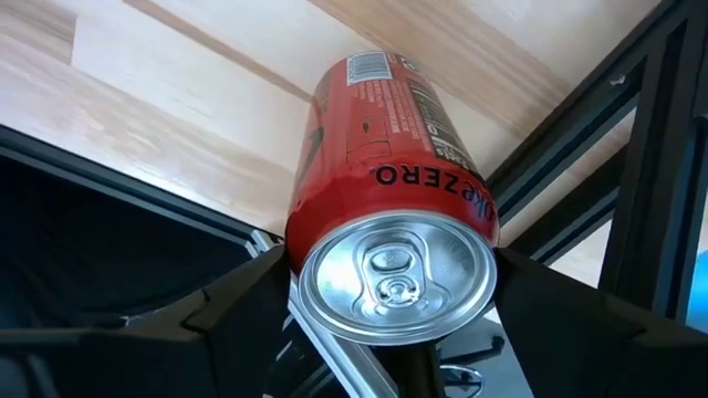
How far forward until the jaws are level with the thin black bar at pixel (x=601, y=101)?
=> Moving straight along its axis, the tool tip reaches the level of the thin black bar at pixel (x=601, y=101) after 0.092 m.
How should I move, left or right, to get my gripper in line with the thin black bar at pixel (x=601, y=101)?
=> The lateral correction needed for the thin black bar at pixel (x=601, y=101) is to the right.
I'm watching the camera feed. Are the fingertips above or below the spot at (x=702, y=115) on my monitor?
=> The fingertips appear below the spot at (x=702, y=115) in the picture.
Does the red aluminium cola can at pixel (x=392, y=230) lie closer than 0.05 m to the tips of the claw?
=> Yes.
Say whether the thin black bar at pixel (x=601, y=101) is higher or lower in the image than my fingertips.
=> The thin black bar at pixel (x=601, y=101) is higher in the image.
